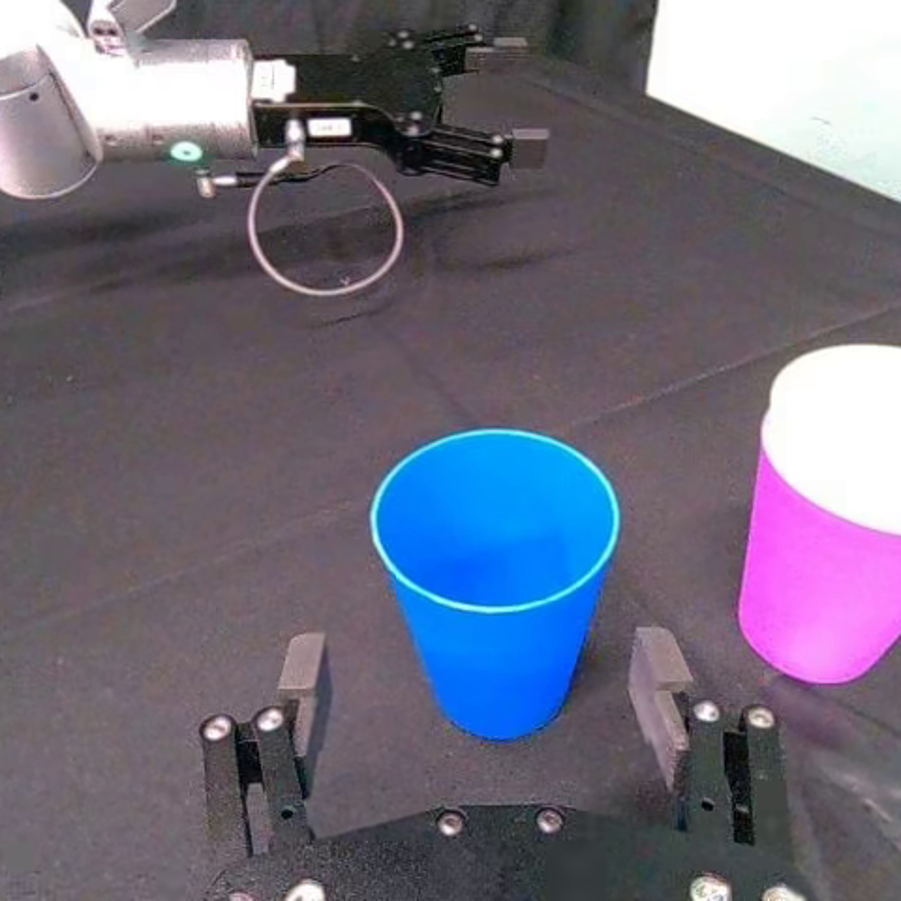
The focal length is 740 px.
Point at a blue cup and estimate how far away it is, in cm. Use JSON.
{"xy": [494, 520], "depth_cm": 23.2}
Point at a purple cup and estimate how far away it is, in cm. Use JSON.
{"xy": [890, 473], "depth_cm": 18.4}
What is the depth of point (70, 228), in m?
0.54
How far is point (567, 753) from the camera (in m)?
0.23
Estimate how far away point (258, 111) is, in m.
0.36
